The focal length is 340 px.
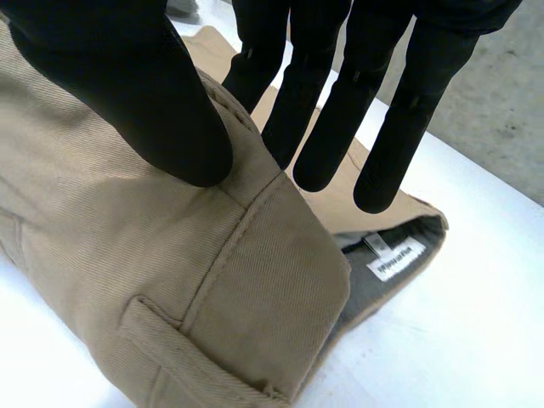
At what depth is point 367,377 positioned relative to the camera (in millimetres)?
185

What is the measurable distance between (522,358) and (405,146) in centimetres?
22.2

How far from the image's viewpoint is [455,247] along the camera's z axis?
32.8 centimetres

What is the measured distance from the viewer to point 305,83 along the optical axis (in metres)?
0.141

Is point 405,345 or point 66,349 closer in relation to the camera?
point 66,349

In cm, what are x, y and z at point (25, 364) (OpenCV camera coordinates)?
(-10.3, 6.9, 14.1)

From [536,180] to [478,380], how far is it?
46.0cm

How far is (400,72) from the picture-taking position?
63.5cm

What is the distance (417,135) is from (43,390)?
182mm

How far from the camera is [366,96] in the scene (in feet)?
0.448

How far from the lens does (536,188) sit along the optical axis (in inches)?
21.03

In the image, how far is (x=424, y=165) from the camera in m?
0.482

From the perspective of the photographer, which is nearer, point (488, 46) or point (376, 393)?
point (376, 393)

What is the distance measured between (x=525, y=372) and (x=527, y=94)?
0.457m

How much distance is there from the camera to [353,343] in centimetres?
19.8

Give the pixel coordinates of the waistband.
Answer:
(256,221)

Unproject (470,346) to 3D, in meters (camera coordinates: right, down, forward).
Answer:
(0.141, 0.102, 0.232)

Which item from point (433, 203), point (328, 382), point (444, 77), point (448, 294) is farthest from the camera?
point (433, 203)
